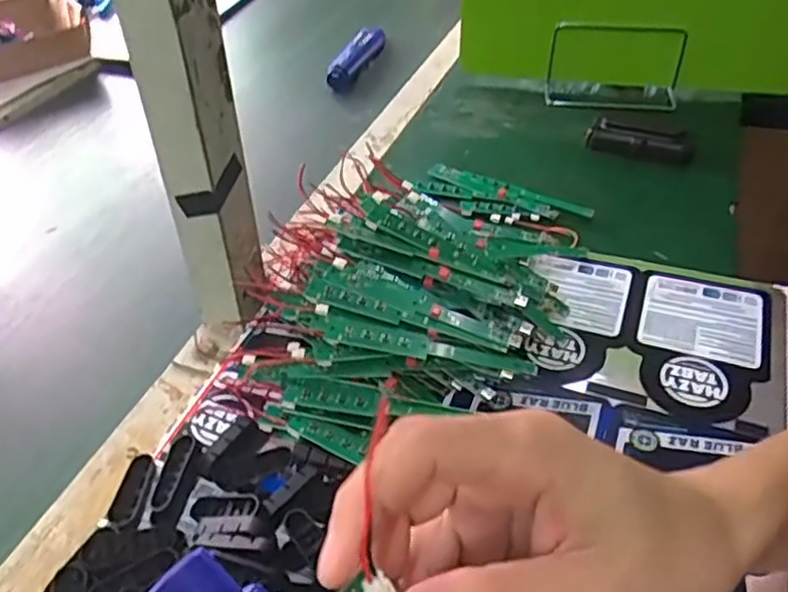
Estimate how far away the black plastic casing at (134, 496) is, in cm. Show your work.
Opposite edges: (150, 455), (118, 529)
Real size ≈ 4.8 cm
Size in pixels = √((150 - 118)² + (529 - 455)²) = 81 px
Focal length ≈ 680 px
Depth = focal length · real size / size in pixels = 680 · 4.8 / 81 = 40.3 cm
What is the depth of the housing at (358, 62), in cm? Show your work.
Opposite edges: (381, 28), (329, 87)
Real size ≈ 10.4 cm
Size in pixels = √((381 - 329)² + (87 - 28)²) = 79 px
Depth = focal length · real size / size in pixels = 680 · 10.4 / 79 = 89.5 cm
